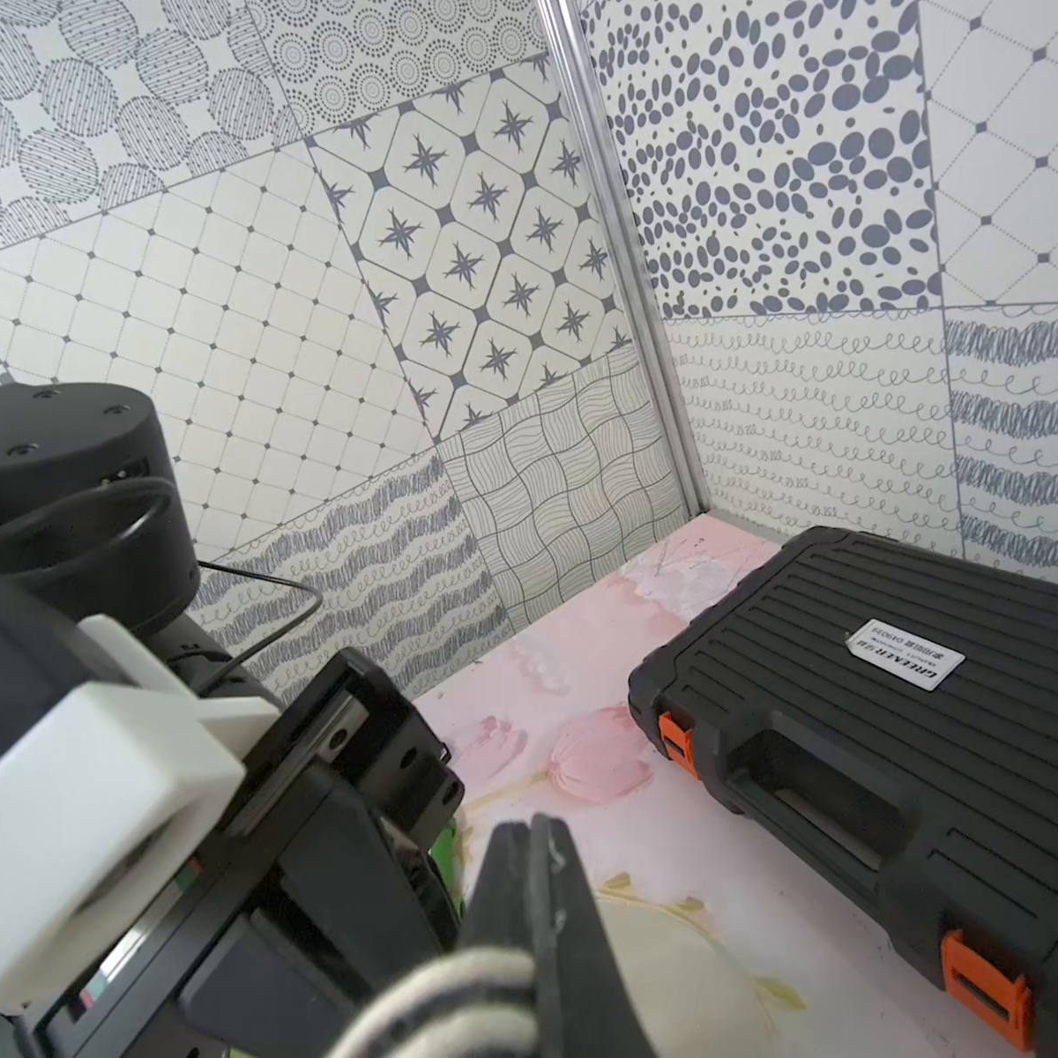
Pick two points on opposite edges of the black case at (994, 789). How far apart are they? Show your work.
Actual size ≈ 27.8 cm
Endpoints: (945, 986), (1046, 583)
Size in pixels = √((1046 − 945)² + (986 − 583)²) = 415 px
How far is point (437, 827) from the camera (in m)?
0.187
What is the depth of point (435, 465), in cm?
76.7
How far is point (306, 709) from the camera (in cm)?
15.5
